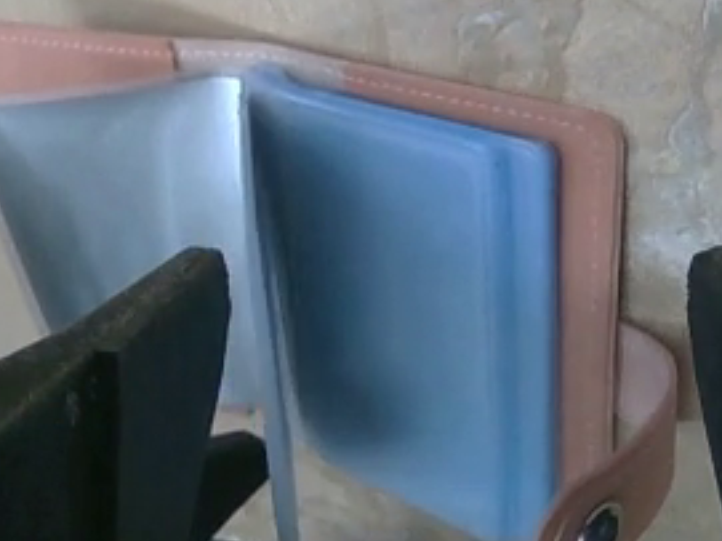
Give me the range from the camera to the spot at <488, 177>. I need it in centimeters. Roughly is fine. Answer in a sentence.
Along the camera's viewing axis, the spot at <488, 177> is 18 centimeters out.
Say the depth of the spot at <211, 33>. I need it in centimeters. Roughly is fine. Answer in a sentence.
The spot at <211, 33> lies at roughly 23 centimeters from the camera.
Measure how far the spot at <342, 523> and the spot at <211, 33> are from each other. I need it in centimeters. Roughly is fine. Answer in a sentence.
A string stretched from the spot at <342, 523> to the spot at <211, 33> would measure 14 centimeters.
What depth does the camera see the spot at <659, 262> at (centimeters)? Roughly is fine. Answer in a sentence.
In this image, the depth of the spot at <659, 262> is roughly 18 centimeters.
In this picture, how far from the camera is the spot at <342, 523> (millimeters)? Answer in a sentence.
The spot at <342, 523> is at a depth of 288 millimeters.
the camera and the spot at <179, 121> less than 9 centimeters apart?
no
